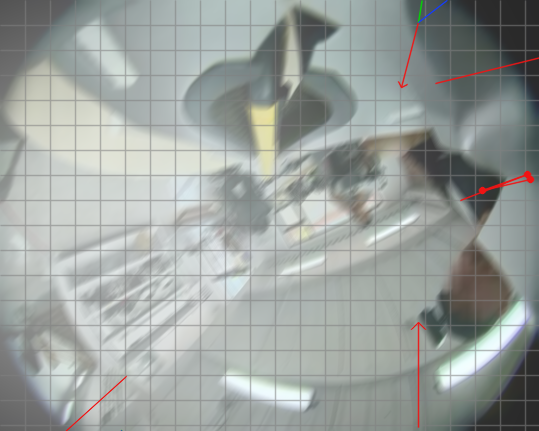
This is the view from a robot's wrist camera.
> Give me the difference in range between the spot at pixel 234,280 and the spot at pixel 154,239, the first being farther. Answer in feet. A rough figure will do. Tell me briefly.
12 ft.
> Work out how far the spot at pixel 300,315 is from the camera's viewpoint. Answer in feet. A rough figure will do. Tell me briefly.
Depth: 6 ft.
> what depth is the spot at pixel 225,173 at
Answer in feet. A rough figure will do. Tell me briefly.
I'd estimate 7 ft.
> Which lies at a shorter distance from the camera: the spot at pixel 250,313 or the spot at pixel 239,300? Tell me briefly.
The spot at pixel 250,313 is the nearer one.
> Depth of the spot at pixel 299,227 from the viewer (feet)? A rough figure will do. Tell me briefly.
15 ft or so.
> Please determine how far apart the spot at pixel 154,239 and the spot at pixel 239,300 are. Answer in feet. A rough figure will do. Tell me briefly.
The distance is about 9 ft.
